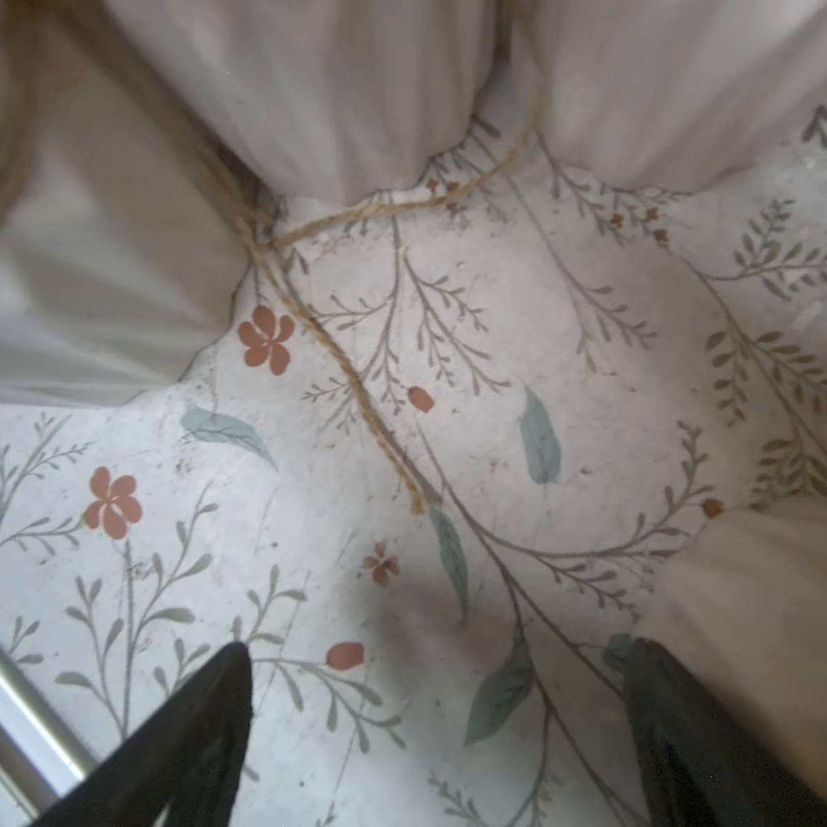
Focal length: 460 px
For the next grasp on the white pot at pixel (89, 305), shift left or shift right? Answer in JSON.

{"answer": "left"}

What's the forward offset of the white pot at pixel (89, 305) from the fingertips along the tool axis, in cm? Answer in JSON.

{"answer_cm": 3.2}

